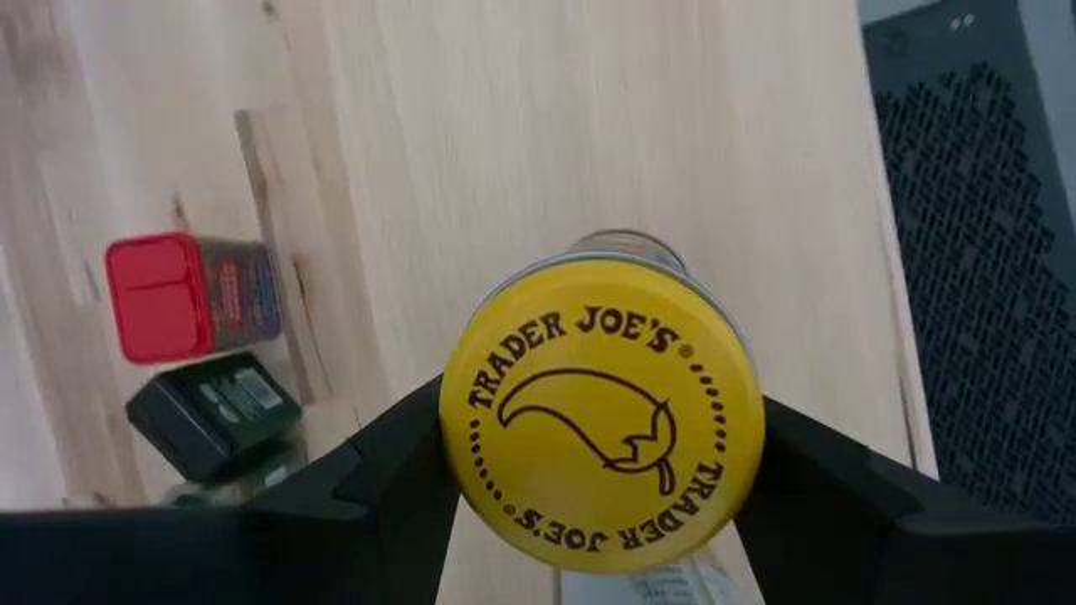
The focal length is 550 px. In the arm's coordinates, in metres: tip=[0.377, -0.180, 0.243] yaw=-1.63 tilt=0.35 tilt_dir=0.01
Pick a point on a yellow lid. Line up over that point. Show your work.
Yellow lid: at (602, 397)
Spot straight below the gripper: (593, 400)
Gap right in the picture ≈ 0.000 m
Gap up in the picture ≈ 0.006 m
Picture right, in the arm's axes = (cos(yaw), sin(yaw)) = (cos(-1.63), sin(-1.63)) = (-0.059, -0.998)
Picture up, in the arm's axes = (-sin(yaw), cos(yaw)) = (0.998, -0.059)
Move = gap right × picture right + gap up × picture up = 0.000 × (-0.059, -0.998) + 0.006 × (0.998, -0.059) = (0.006, 0.000) m
New position = tip + move = (0.377, -0.180) + (0.006, 0.000) = (0.383, -0.180) m
Distance to move = √(0.006² + 0.000²) = 0.006 m
Lined up before the move (within 0.02 m)? 0.006 < 0.02, so yes
